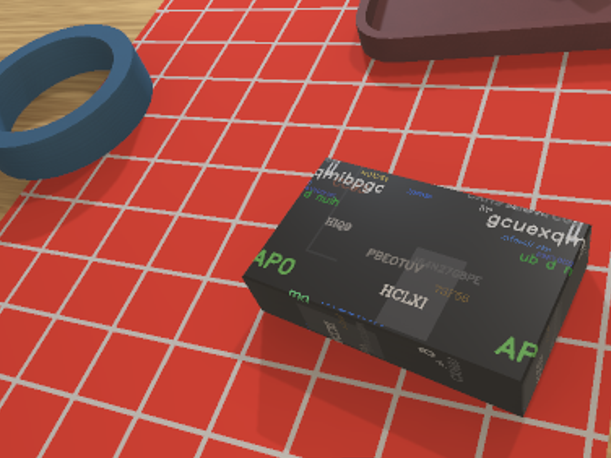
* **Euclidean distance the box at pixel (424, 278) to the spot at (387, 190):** 4.3 cm
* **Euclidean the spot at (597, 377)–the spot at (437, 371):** 5.0 cm
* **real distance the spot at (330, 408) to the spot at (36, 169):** 20.8 cm
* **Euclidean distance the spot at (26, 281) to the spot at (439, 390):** 19.4 cm
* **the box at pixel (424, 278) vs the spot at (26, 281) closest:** the box at pixel (424, 278)
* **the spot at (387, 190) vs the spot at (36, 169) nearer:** the spot at (387, 190)
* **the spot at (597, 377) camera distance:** 20.5 cm
